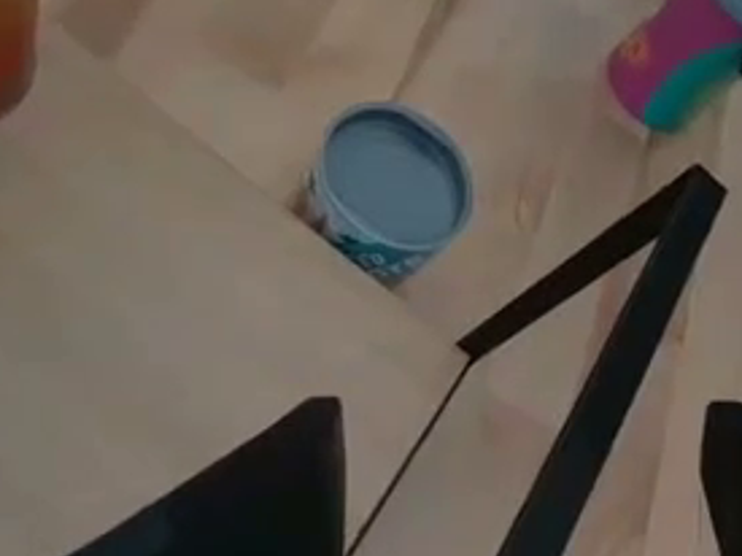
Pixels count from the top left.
Question: The teal-sided can seen at <387, 201> less wide than 2 inches? True or false?
Answer: false

